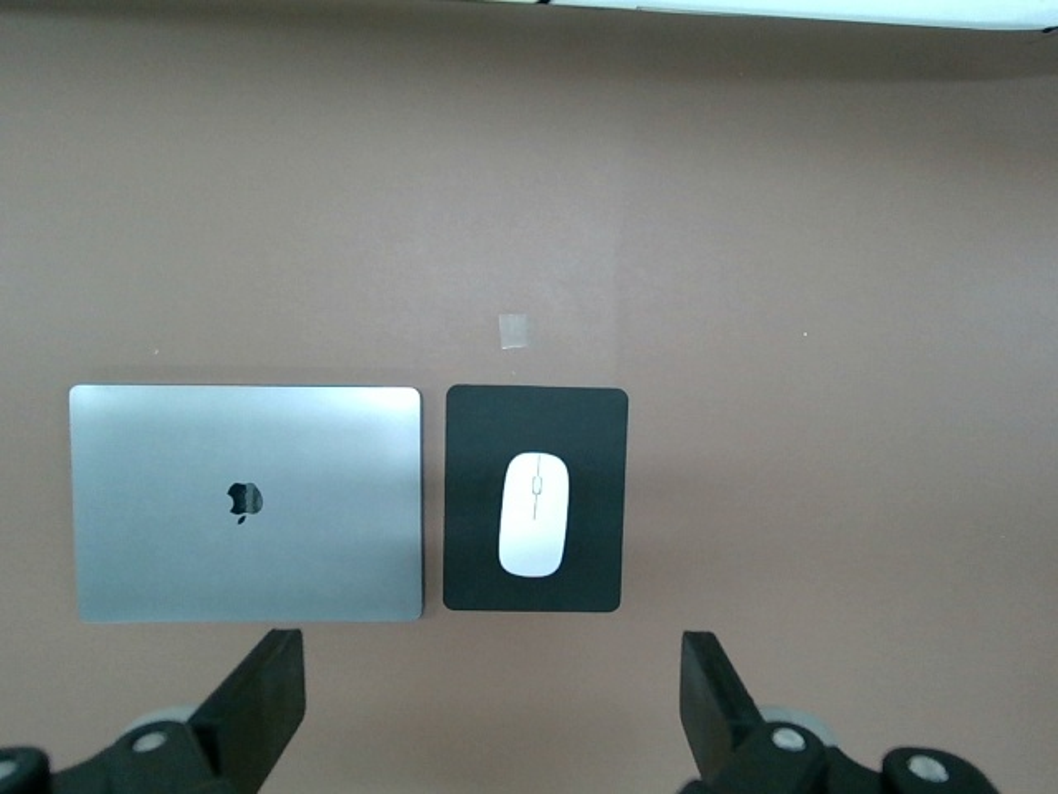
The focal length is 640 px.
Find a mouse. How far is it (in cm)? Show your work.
Position in the image: (534, 511)
Edges: (528, 577), (540, 452)
Size in the image = √((540 − 528)² + (577 − 452)²) = 126 px
Real size ≈ 11.5 cm
Depth = focal length × real size ÷ size in the image = 640 × 11.5 ÷ 126 = 58.4 cm
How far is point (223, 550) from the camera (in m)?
0.57
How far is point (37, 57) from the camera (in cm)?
54.2
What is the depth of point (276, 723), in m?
0.14
